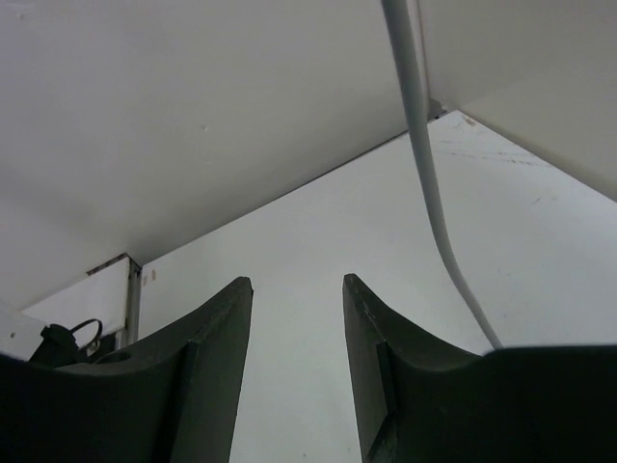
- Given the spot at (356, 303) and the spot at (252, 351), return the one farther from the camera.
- The spot at (252, 351)
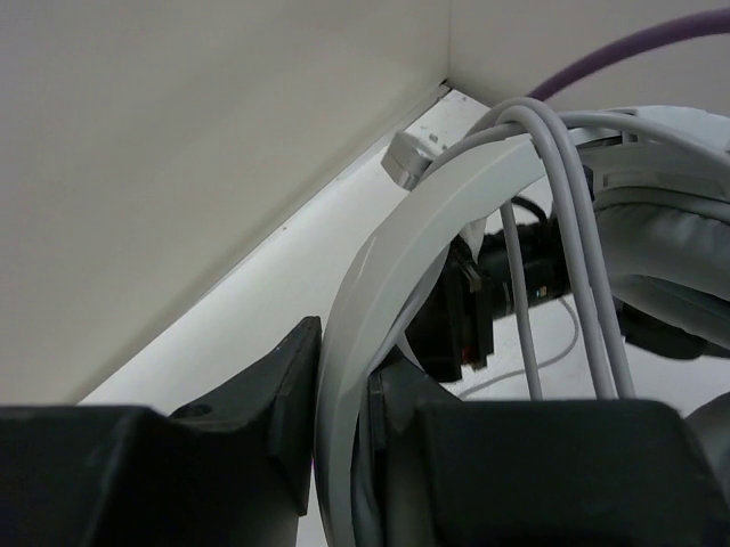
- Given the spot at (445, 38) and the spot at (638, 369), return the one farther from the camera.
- The spot at (445, 38)
